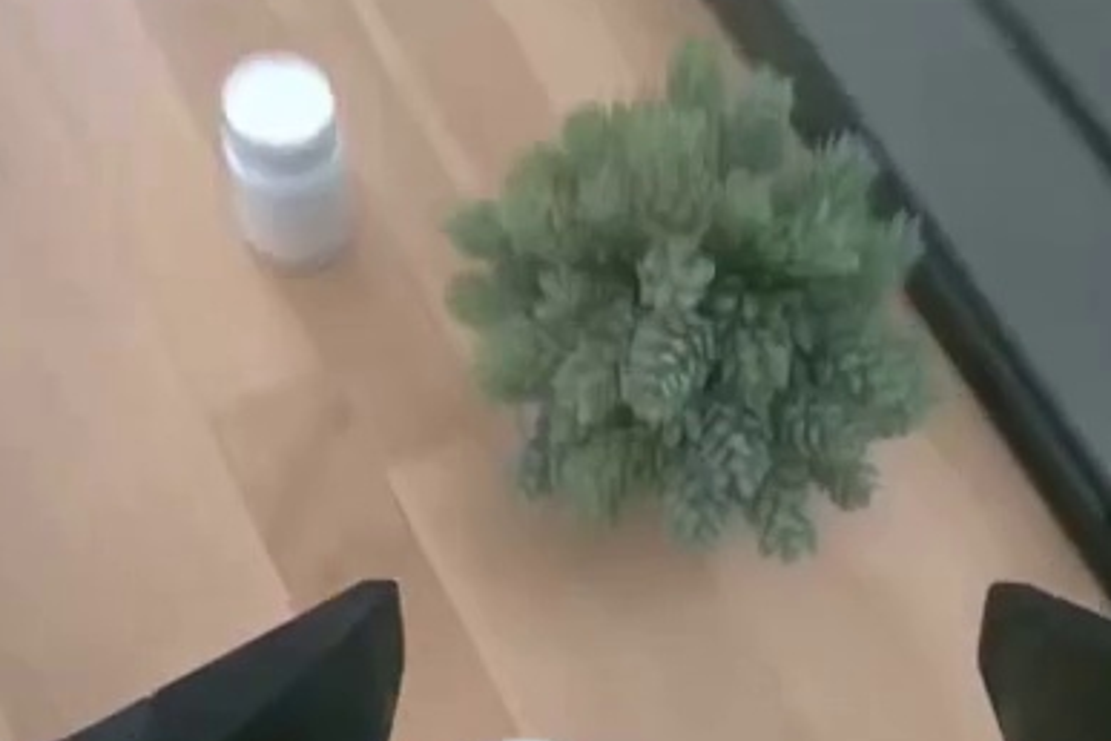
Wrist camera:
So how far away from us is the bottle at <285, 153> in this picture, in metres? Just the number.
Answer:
0.300
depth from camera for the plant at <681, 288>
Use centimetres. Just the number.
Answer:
23.8
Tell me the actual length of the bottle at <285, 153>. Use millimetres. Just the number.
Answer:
77
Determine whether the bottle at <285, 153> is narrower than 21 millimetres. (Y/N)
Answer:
N
